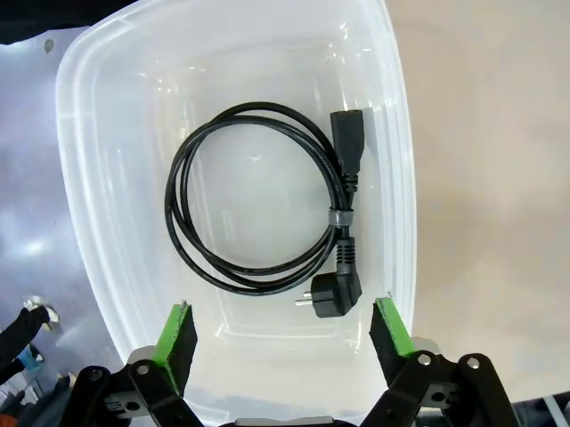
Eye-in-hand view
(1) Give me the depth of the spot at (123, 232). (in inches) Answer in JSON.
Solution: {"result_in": 9.2}
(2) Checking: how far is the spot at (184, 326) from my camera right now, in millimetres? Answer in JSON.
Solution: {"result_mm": 123}
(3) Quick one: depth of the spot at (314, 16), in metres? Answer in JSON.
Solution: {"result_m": 0.192}
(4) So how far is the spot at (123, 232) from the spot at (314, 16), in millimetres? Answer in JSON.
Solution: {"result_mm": 216}
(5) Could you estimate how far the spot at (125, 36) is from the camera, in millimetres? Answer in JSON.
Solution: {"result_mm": 164}
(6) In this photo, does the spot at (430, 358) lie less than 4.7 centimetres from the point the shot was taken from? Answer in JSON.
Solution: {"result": false}
